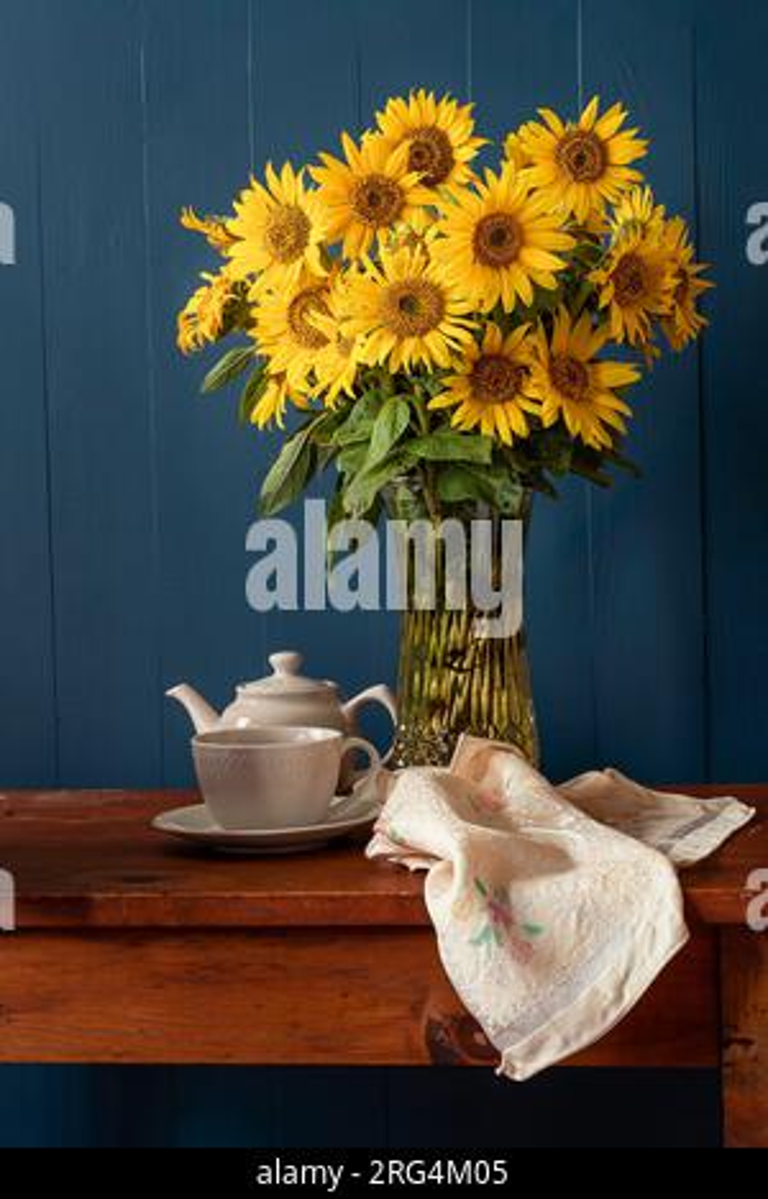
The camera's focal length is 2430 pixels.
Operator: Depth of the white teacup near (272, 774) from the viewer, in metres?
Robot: 1.616
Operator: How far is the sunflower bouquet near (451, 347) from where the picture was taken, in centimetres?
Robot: 165.2
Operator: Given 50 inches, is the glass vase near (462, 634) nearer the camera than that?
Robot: No.
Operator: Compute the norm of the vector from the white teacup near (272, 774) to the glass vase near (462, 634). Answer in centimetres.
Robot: 19.3
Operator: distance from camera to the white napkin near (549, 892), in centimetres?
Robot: 149.9
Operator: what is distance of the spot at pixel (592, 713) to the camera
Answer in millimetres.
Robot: 2033
